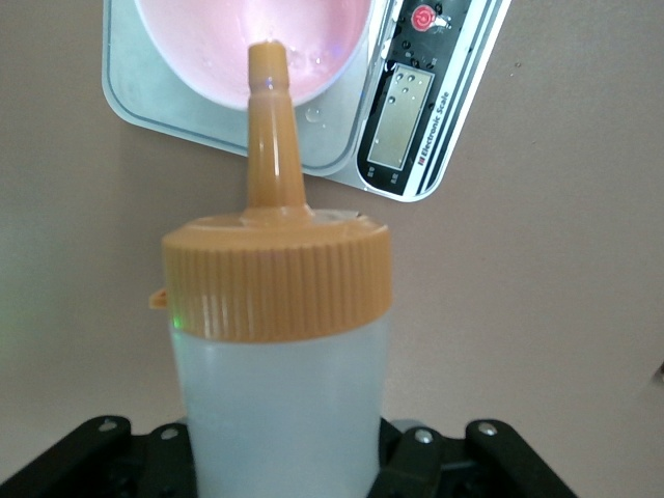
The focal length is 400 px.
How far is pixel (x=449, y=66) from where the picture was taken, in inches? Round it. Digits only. 8
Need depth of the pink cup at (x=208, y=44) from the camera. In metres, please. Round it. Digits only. 0.16
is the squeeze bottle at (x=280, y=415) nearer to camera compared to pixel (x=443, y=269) Yes
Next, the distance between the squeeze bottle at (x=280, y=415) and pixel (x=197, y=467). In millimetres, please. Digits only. 33
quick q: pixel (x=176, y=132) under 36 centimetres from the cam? Yes
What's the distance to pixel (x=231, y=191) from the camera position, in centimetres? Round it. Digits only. 27
